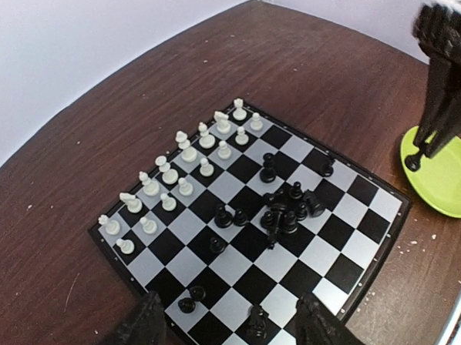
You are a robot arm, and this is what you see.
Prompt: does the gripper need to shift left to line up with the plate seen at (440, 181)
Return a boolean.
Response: false

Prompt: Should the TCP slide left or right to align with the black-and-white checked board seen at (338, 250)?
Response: right

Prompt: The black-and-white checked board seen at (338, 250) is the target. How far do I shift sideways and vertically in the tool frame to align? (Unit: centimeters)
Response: right by 10.9 centimetres / down by 8.3 centimetres

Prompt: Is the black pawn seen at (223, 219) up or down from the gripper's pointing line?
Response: down

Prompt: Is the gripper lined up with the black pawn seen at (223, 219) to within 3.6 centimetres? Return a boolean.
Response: false

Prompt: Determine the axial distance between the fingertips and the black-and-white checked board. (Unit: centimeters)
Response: 12.1 centimetres

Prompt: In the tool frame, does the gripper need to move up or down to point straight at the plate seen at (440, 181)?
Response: down

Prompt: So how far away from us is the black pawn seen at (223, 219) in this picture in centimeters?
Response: 25.8 centimetres

